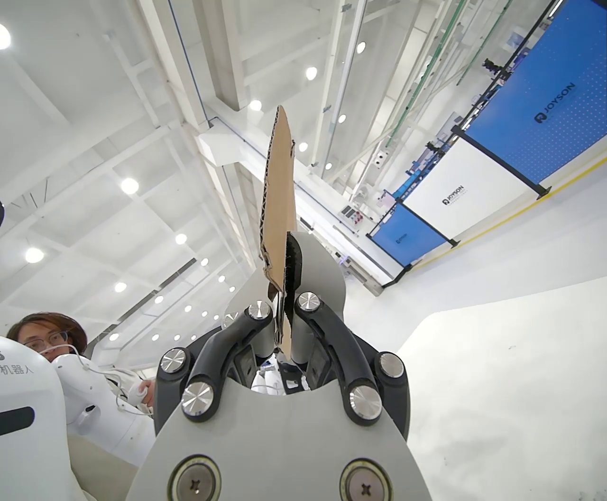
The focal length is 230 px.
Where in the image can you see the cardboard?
(277, 208)

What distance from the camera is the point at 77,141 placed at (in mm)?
2437

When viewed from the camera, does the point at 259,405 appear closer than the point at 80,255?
Yes

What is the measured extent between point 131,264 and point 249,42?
12.806 feet

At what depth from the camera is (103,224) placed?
3202 millimetres

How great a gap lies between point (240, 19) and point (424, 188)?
320.5 centimetres

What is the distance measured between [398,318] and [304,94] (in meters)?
3.93

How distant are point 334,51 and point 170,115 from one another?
271.0 cm

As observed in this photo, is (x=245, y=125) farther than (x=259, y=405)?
Yes

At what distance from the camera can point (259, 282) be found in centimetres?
11.0

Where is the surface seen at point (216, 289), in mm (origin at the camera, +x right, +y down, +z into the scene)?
(-2107, 1221, 6095)

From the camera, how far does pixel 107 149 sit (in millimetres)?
2747

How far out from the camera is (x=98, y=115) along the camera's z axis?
2.44m

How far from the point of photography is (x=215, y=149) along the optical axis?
9.839 feet

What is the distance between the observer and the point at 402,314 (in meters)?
2.83

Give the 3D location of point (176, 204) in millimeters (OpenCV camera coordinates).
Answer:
(-2056, -675, 3934)

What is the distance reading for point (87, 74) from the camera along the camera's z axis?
215.8 centimetres

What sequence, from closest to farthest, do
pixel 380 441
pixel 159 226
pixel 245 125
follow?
pixel 380 441 < pixel 245 125 < pixel 159 226
